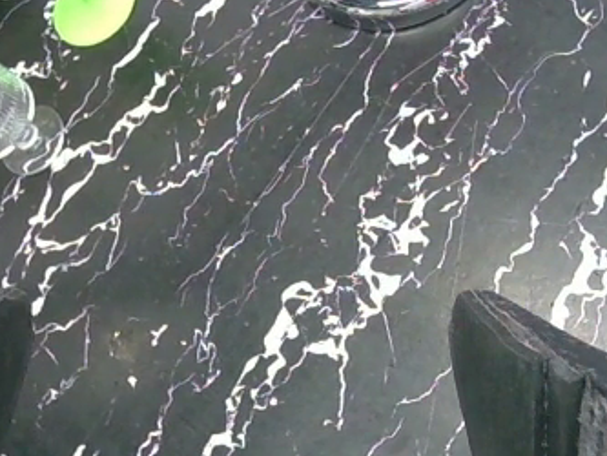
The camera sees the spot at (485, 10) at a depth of 18.2 inches.
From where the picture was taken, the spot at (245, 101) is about 19.5 inches away.
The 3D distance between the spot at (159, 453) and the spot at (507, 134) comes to 11.4 inches.
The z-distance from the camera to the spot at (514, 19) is 17.9 inches.
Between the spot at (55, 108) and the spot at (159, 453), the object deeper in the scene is the spot at (55, 108).
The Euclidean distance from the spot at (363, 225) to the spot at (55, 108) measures 10.5 inches.
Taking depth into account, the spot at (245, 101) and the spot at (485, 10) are 6.7 inches apart.
